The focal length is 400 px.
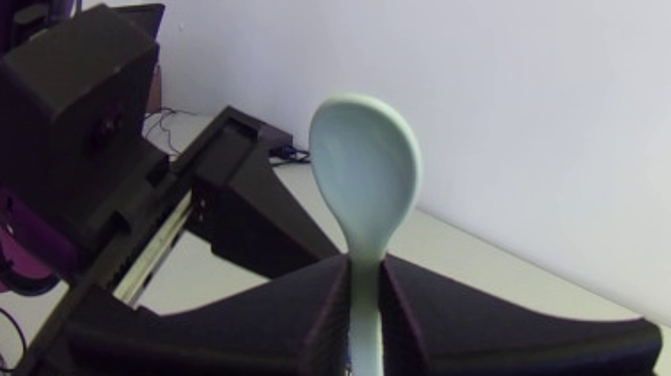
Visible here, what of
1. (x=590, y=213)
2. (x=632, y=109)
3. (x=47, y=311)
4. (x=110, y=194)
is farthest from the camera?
(x=590, y=213)

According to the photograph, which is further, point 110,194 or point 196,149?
point 196,149

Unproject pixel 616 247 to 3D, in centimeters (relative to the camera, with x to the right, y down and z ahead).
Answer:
(51.7, 12.2, 61.2)

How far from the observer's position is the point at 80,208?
10.5cm

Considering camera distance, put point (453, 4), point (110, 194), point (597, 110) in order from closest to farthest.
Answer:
point (110, 194) → point (597, 110) → point (453, 4)

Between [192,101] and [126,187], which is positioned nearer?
[126,187]

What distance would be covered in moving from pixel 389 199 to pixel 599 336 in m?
0.055

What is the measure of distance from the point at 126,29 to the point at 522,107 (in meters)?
0.743

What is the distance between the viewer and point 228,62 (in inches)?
58.52

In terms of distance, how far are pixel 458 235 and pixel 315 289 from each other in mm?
816

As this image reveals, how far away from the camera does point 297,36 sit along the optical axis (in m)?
1.144

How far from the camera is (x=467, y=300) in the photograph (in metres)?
0.062

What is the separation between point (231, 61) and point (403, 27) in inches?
32.78

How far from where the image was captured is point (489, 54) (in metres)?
0.726

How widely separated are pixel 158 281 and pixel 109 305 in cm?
55.8

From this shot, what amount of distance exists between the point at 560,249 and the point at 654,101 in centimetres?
34.0

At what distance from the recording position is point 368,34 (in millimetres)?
944

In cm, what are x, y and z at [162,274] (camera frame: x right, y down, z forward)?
(-29.0, 14.7, 62.3)

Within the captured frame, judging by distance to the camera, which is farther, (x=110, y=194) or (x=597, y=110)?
(x=597, y=110)

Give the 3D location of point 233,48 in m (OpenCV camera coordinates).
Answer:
(-0.396, -0.522, 1.438)

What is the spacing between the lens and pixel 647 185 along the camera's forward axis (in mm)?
550

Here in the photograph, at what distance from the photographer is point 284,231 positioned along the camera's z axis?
0.155 metres

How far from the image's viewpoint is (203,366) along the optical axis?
3.9 centimetres
